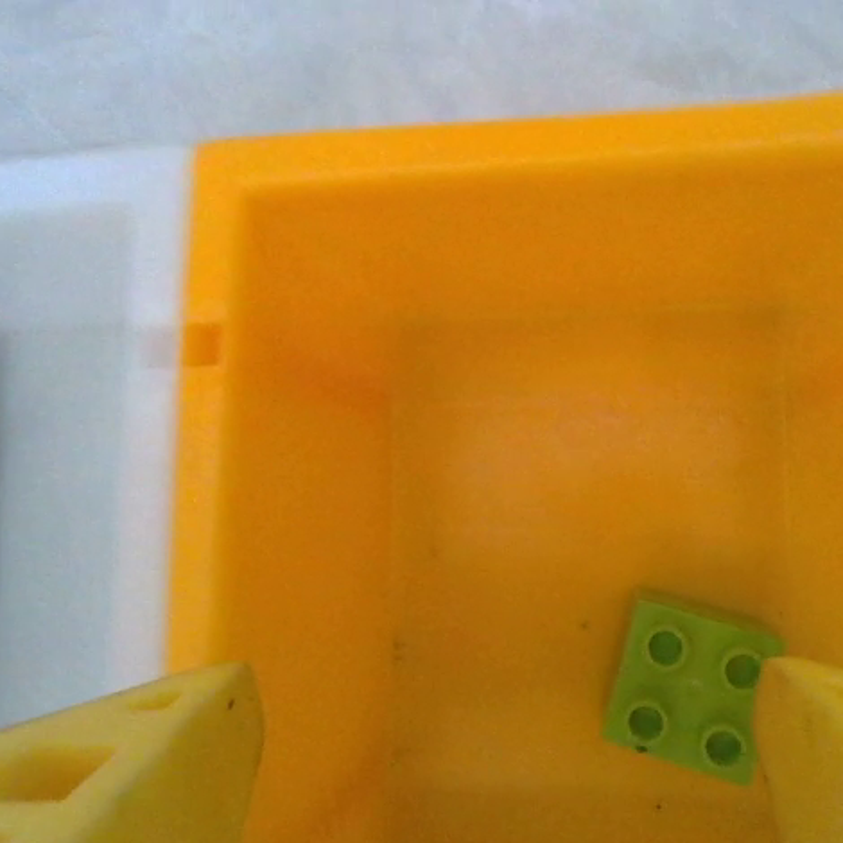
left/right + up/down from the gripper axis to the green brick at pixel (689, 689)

right: 4.0 cm / down: 4.2 cm

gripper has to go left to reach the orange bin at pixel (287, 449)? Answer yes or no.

yes

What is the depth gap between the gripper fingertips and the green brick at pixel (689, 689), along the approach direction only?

~4.1 cm

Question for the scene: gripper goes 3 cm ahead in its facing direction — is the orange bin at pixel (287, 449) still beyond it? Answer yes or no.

yes

